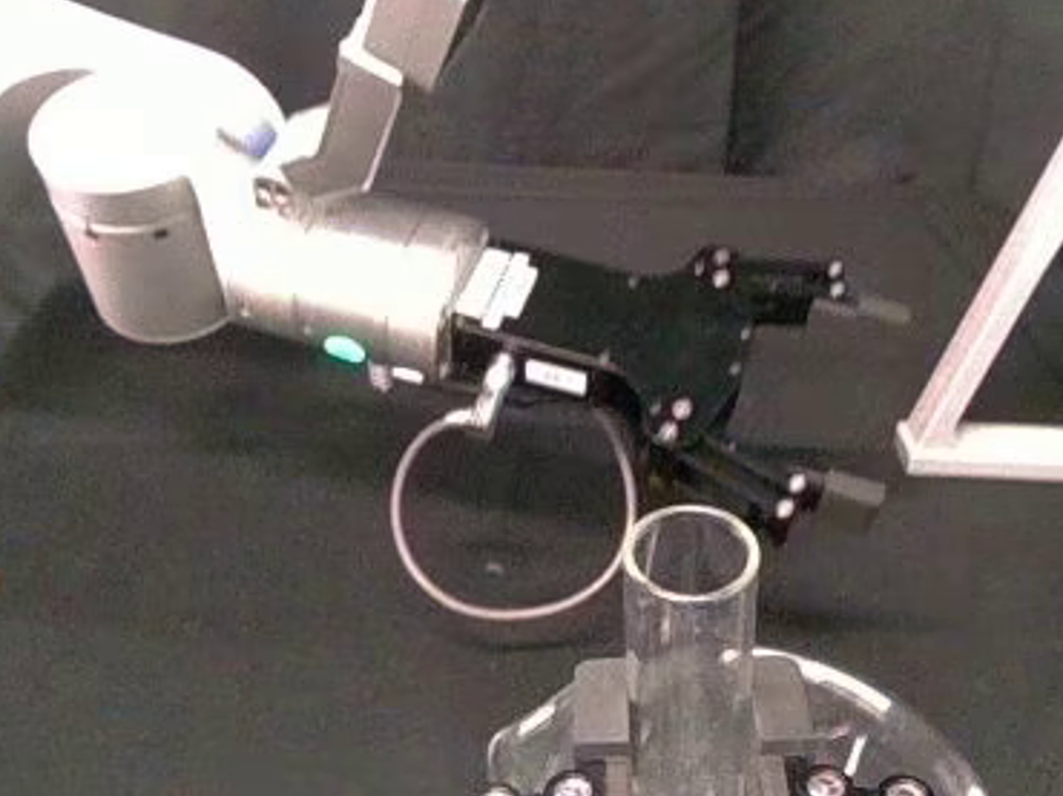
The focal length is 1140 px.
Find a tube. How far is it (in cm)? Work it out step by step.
Location: (690, 567)
Edge pixels: (630, 715), (751, 715)
Span in pixels = 751 - 630 = 121 px
True span ≈ 1.5 cm
Distance from the camera = focal length · true span / span in pixels = 1140 · 1.5 / 121 = 14.1 cm
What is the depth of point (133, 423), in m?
0.506
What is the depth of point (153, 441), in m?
0.495
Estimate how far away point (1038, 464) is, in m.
0.515
